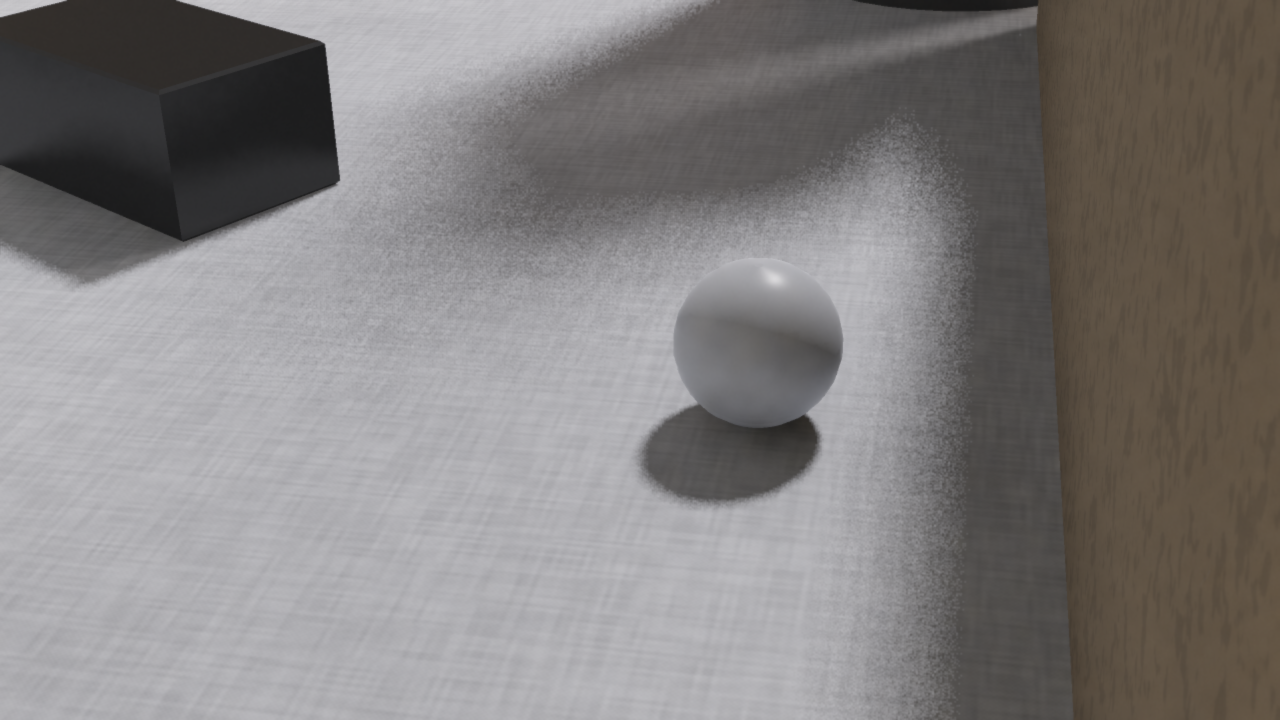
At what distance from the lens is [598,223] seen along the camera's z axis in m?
0.326

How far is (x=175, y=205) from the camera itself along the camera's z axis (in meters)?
0.317

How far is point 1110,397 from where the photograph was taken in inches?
7.06

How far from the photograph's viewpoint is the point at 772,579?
0.220 m

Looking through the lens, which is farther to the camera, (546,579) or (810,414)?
(810,414)

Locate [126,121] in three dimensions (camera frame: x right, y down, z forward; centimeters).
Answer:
(-9.7, -4.5, 31.8)

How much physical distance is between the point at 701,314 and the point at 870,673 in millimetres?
63

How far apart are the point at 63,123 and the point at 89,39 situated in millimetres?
18

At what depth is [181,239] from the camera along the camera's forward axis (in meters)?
0.320

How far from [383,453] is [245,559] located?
31 mm

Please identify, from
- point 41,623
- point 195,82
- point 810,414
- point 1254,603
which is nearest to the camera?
point 1254,603

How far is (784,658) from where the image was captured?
0.206 metres

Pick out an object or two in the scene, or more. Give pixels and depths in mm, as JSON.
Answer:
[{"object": "ball", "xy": [758, 342], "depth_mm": 239}]

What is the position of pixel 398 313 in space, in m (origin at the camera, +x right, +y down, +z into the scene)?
(-0.042, -0.008, 0.292)

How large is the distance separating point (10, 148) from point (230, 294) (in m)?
0.085

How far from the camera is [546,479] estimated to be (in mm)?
243

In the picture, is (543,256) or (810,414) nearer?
(810,414)

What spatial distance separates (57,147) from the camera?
0.339 metres
